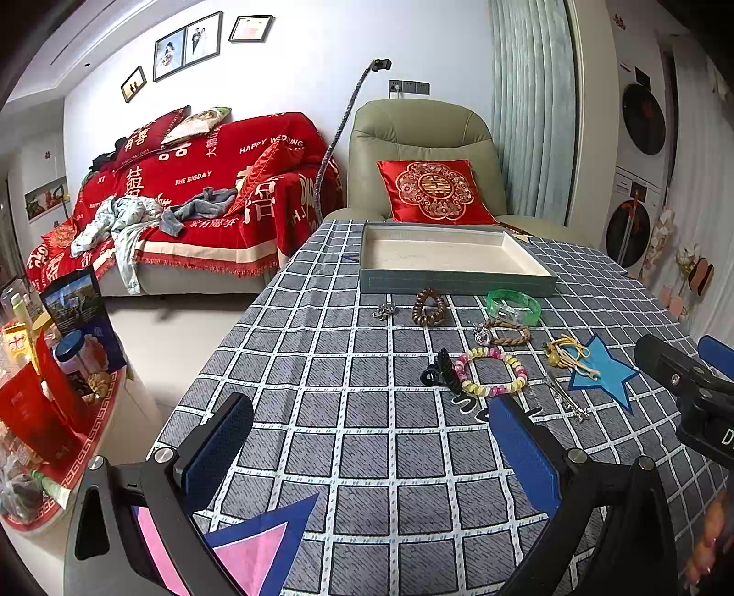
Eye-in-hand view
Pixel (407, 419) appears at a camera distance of 20.9 centimeters.
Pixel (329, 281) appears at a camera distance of 40.2 centimeters.
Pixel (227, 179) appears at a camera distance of 138.8 centimeters.
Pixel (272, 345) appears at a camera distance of 28.5 centimeters.
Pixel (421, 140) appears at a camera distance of 114.6 centimeters.
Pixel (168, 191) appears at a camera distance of 140.3 centimeters.
